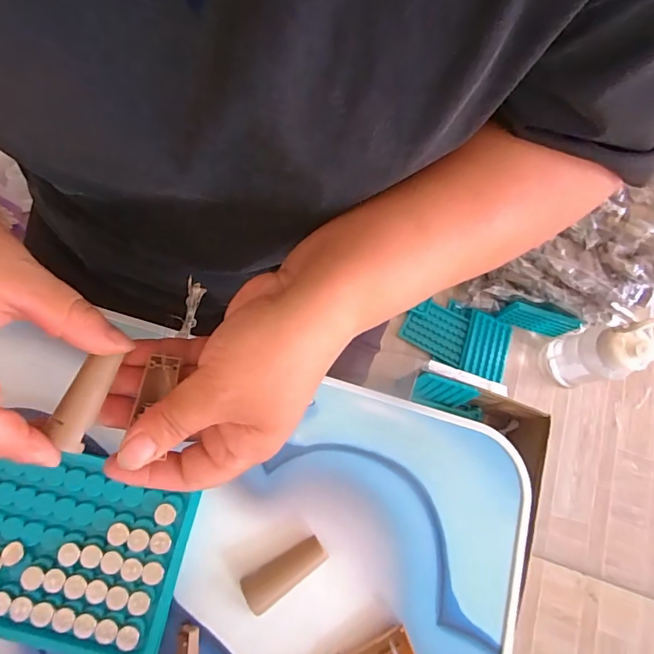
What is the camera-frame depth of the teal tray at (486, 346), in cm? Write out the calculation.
Opposite edges: (491, 314), (479, 377)
Real size across the line of sight ≈ 12.3 cm
Size in the image = √((491 - 479)² + (377 - 314)²) = 64 px
Focal length ≈ 440 px
Distance = focal length × real size / size in the image = 440 × 12.3 / 64 = 84.6 cm
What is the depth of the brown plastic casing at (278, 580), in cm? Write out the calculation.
Opposite edges: (245, 600), (324, 548)
Real size across the line of sight ≈ 5.4 cm
Size in the image = √((324 - 245)² + (600 - 548)²) = 95 px
Distance = focal length × real size / size in the image = 440 × 5.4 / 95 = 25.0 cm
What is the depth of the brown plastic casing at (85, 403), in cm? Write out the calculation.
Opposite edges: (105, 355), (61, 452)
Real size across the line of sight ≈ 4.9 cm
Size in the image = √((105 - 61)² + (452 - 355)²) = 107 px
Distance = focal length × real size / size in the image = 440 × 4.9 / 107 = 20.1 cm
